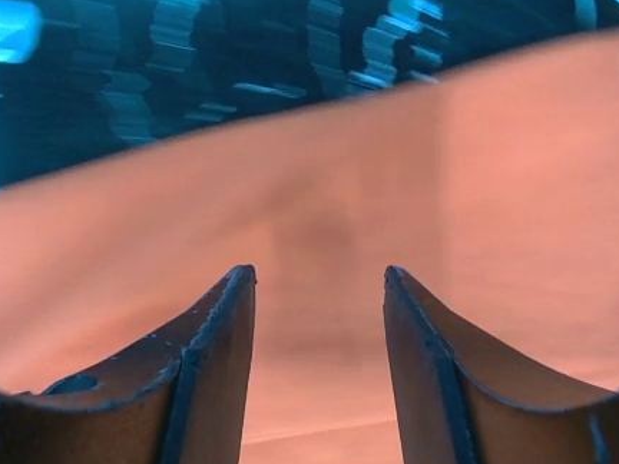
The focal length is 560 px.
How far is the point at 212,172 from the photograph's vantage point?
0.18 m

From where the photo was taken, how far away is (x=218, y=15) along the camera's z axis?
168 mm

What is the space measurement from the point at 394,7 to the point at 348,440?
5.52 inches

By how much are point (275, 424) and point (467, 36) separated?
0.14m

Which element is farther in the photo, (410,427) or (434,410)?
(410,427)

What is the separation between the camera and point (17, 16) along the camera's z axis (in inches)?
6.78

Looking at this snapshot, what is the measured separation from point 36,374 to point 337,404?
0.331 ft

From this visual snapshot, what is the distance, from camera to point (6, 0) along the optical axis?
0.17m

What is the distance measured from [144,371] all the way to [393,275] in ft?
0.24

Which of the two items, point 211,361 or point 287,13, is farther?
point 287,13

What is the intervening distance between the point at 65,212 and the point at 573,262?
0.16 m

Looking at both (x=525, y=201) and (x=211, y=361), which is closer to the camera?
(x=211, y=361)

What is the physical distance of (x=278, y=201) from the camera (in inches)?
7.00

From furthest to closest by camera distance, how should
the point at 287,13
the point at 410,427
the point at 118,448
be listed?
1. the point at 287,13
2. the point at 410,427
3. the point at 118,448

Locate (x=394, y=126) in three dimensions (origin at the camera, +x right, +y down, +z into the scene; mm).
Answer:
(26, -33, 171)

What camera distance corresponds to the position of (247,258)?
18.2 centimetres

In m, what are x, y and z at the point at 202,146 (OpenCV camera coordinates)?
(-0.033, -0.027, 0.176)

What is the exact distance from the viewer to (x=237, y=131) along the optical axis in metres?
0.17

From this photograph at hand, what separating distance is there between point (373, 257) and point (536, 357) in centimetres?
6.3

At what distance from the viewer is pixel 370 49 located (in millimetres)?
168

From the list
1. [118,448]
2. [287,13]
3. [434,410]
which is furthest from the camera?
[287,13]

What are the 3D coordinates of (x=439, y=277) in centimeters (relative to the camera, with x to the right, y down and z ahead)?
(4.1, 1.4, 17.9)

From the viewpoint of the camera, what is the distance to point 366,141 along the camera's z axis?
173mm
